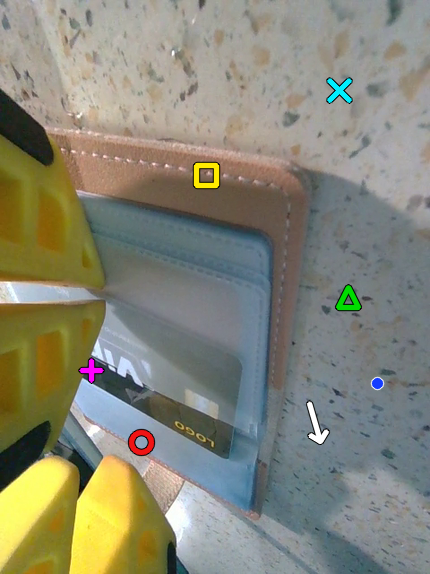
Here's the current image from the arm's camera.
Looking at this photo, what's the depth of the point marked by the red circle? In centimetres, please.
approx. 15.4cm
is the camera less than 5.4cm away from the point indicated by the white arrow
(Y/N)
N
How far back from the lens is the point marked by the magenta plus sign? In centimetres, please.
approx. 12.7cm
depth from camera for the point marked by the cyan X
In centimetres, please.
approx. 4.7cm
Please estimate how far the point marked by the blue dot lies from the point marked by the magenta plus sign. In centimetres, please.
approx. 9.6cm
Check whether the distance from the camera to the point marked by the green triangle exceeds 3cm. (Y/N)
Y
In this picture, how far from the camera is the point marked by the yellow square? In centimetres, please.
approx. 6.1cm
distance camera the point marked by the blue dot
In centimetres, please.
approx. 7.6cm
